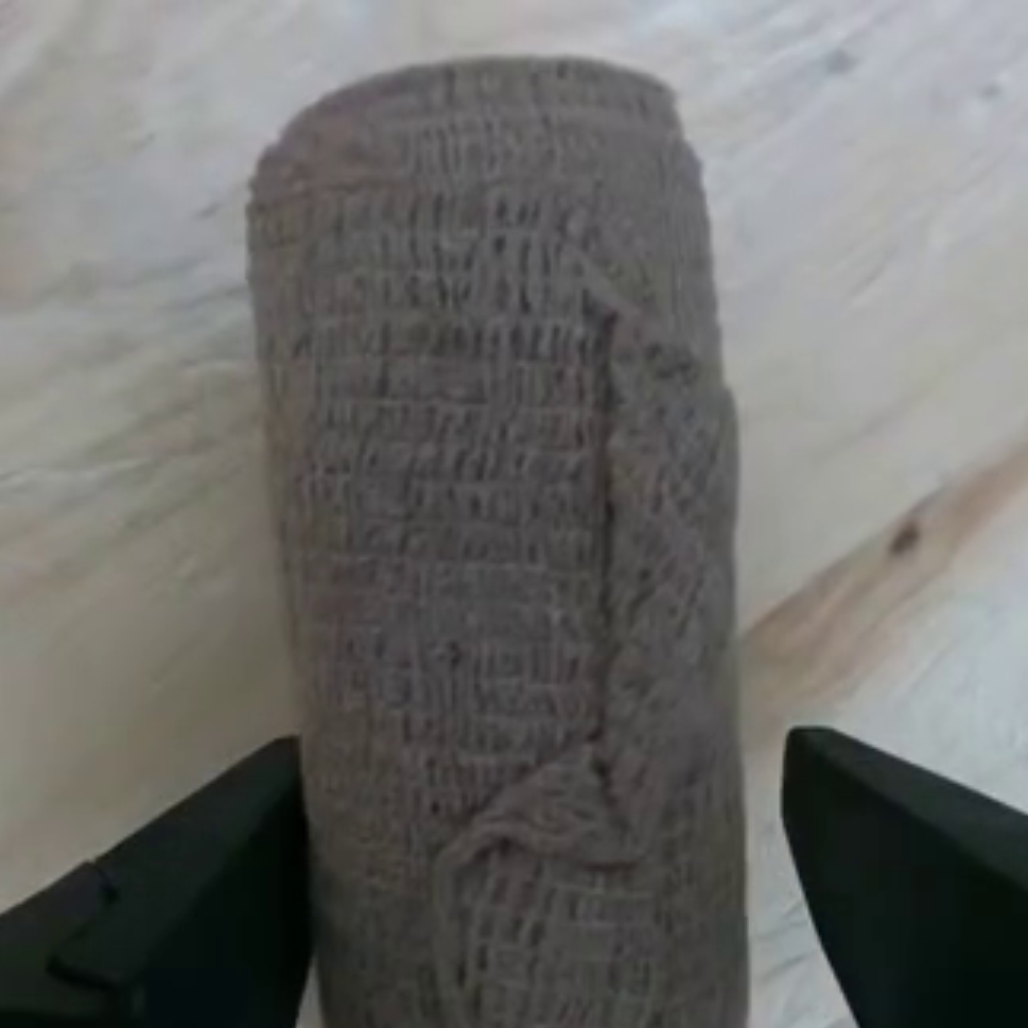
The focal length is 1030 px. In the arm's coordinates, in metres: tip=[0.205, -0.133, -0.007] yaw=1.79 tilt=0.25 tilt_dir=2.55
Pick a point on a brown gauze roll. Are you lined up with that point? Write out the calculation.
Brown gauze roll: pixel (501, 542)
Spot straight below the gripper: (555, 761)
Gap right in the image ≈ -0.011 m
Gap up in the image ≈ 0.027 m
Image right, in the arm's axes = (cos(yaw), sin(yaw)) = (cos(1.79), sin(1.79)) = (-0.217, 0.976)
Image up, in the arm's axes = (-sin(yaw), cos(yaw)) = (-0.976, -0.217)
Move = gap right × image right + gap up × image up = -0.011 × (-0.217, 0.976) + 0.027 × (-0.976, -0.217) = (-0.024, -0.017) m
Target = tip + move = (0.205, -0.133) + (-0.024, -0.017) = (0.181, -0.150) m
Distance to move = √((-0.024)² + (-0.017)²) = 0.029 m
Lined up (within 0.02 m)? 0.029 ≥ 0.02, so no
